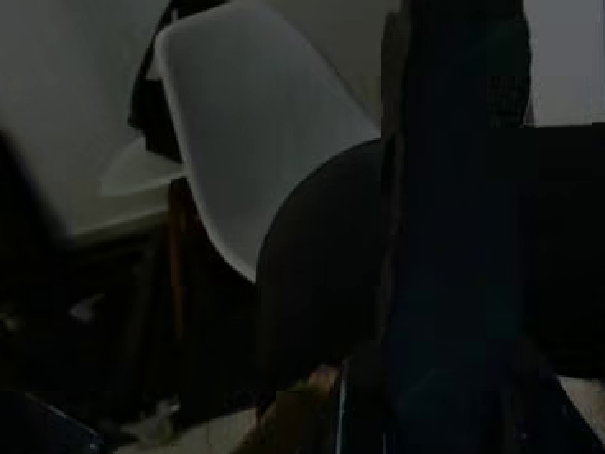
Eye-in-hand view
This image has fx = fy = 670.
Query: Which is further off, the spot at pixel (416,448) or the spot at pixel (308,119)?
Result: The spot at pixel (308,119) is deeper.
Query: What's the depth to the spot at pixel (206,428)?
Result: 117.6 cm.
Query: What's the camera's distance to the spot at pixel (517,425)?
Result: The depth is 7.4 cm.
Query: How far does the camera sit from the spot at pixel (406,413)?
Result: Its depth is about 8.0 cm.
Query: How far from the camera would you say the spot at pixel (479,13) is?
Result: Roughly 8.7 cm.
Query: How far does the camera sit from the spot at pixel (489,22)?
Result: Around 8.7 cm.
